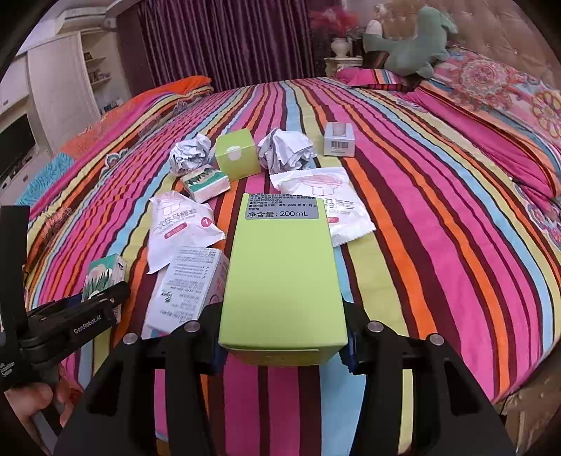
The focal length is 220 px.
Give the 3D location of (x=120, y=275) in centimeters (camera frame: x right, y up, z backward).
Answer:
(-16.2, -4.4, -16.4)

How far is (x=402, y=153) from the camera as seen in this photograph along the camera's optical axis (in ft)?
0.99

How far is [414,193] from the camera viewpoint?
229mm

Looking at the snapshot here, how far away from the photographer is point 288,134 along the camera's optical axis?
247mm

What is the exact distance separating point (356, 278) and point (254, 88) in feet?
4.30

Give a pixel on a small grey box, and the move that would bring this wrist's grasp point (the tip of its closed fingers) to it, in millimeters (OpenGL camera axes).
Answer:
[338,140], offset (78, 168, -159)

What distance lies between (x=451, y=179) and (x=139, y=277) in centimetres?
42.8

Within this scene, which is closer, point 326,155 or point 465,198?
point 465,198

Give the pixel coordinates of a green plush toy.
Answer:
(410,46)

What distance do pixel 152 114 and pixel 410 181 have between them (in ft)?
3.07

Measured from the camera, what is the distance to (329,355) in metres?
0.08

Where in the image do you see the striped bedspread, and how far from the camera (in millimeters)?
(421,210), 208 millimeters

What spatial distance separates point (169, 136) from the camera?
1.811 feet

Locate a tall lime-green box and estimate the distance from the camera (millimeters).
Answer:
[282, 277], 89 millimeters

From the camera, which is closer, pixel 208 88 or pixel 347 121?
pixel 347 121

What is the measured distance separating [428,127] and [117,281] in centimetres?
64.9

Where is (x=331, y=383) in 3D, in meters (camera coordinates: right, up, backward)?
(0.031, -0.102, -0.115)

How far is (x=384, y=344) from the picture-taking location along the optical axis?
0.209 feet

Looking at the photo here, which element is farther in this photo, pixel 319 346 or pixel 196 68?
pixel 196 68

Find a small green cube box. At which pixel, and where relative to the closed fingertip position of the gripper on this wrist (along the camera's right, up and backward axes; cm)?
(237,154), offset (-6.4, 13.8, -14.1)

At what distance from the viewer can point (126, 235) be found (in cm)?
24.9

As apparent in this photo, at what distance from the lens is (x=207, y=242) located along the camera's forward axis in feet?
0.63
